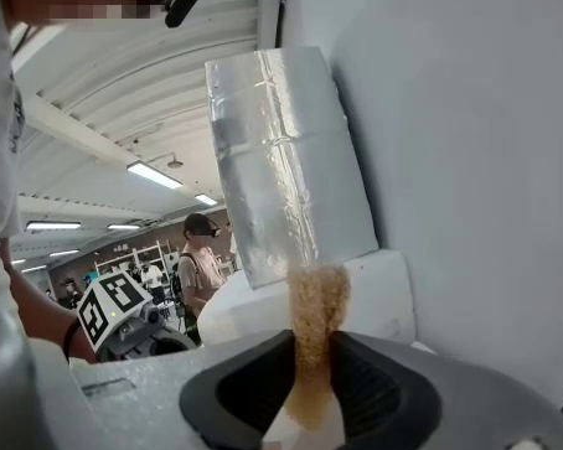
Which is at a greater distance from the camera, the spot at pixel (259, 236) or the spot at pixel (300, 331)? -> The spot at pixel (259, 236) is farther.
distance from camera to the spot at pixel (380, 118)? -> About 38.7 cm from the camera.
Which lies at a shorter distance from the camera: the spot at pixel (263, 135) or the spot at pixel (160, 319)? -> The spot at pixel (160, 319), it seems.
